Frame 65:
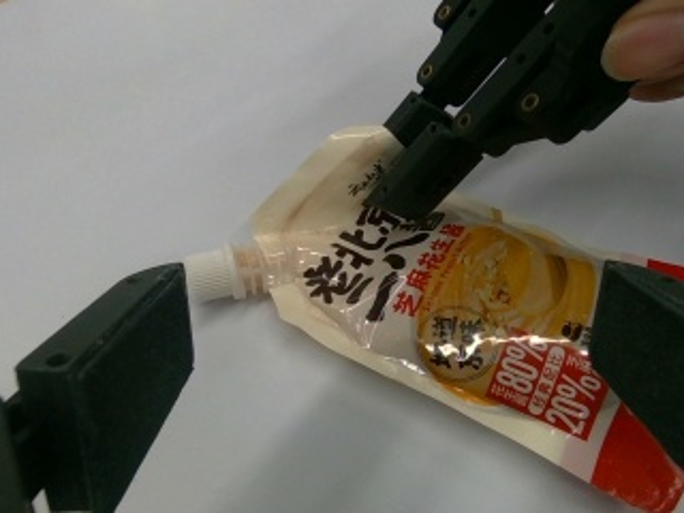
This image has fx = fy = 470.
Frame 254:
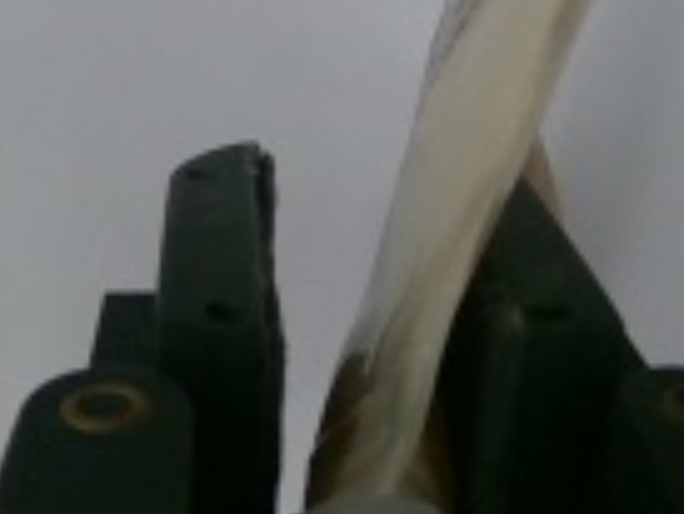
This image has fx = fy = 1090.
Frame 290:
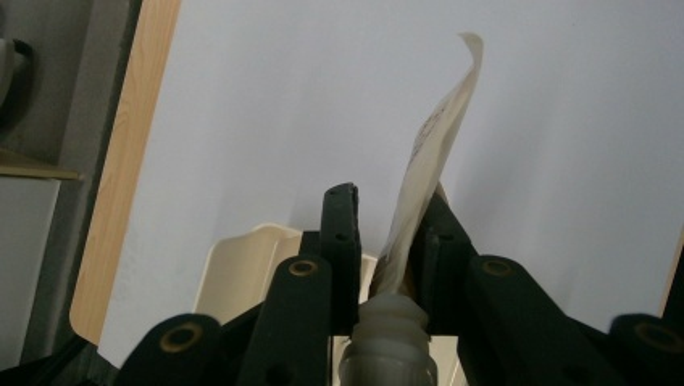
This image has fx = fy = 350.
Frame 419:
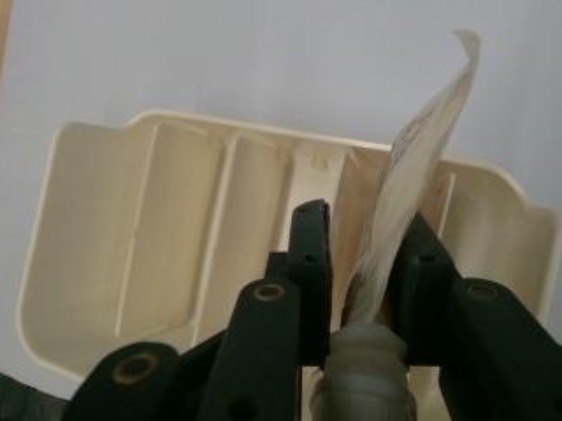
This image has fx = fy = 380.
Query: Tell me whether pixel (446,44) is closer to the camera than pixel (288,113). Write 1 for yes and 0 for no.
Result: 1
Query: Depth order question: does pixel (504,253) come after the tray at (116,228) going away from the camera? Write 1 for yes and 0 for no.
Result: 0
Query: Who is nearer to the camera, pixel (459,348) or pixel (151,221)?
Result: pixel (459,348)
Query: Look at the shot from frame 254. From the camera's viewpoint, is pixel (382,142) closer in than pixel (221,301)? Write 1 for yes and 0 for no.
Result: 0
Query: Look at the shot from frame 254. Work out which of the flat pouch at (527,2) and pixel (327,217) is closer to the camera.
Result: the flat pouch at (527,2)
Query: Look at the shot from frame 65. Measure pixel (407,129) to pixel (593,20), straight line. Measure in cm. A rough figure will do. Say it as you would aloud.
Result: six centimetres
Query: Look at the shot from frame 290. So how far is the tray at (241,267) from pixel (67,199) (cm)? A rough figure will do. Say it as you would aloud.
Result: one hundred thirty-five centimetres
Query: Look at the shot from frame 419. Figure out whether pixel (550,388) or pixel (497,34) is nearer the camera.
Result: pixel (550,388)
